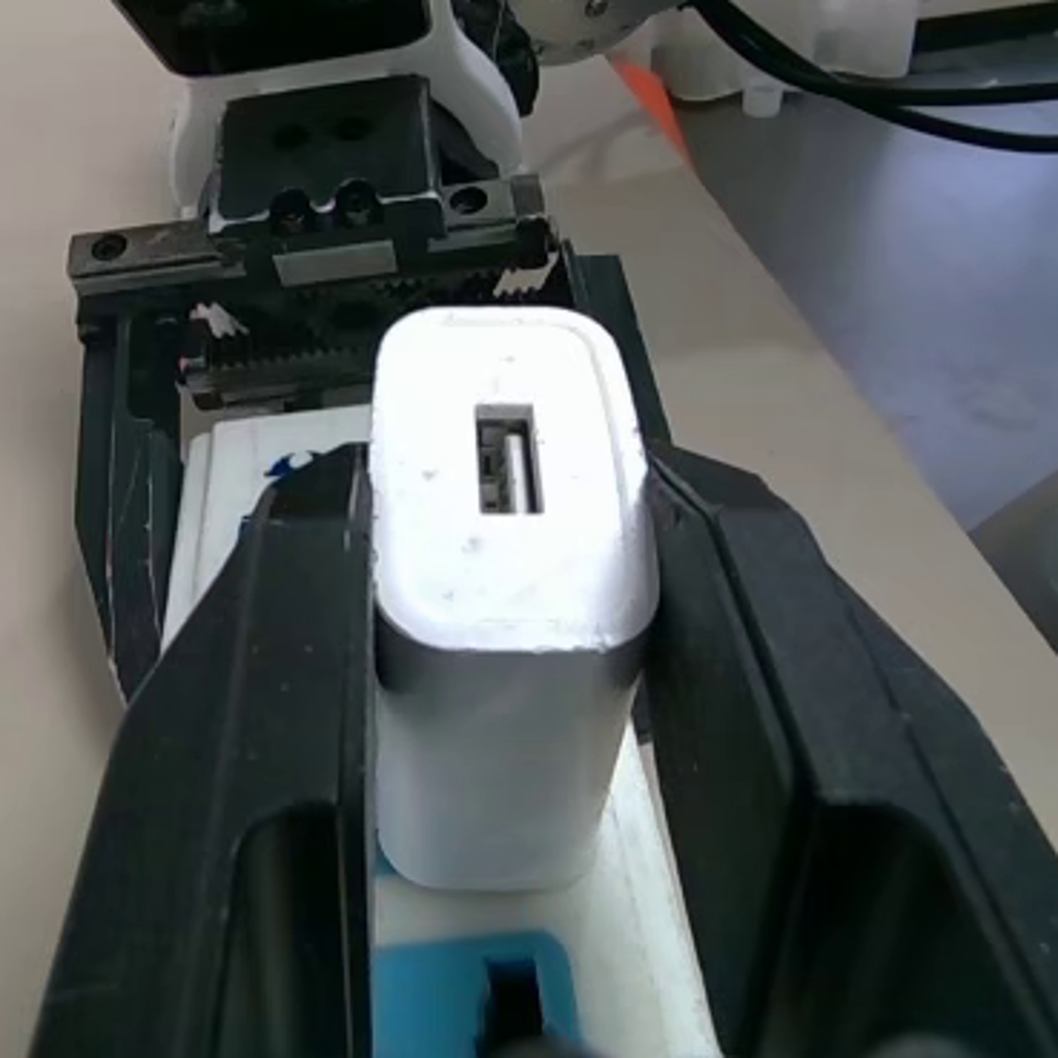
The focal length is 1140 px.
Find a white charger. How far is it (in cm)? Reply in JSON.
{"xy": [508, 580], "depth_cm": 8.9}
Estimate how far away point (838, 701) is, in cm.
6.6
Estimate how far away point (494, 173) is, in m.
0.198
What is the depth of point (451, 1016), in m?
0.104
